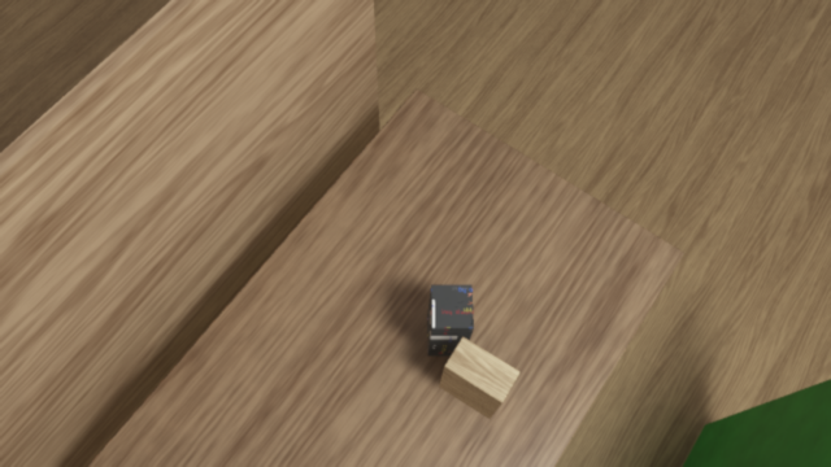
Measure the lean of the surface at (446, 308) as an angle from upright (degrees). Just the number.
90
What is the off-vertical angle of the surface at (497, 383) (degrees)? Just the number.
90
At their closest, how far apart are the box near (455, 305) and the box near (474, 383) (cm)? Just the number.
0.8
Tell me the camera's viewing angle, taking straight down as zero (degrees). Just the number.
23
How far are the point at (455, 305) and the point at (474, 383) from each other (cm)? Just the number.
11.1
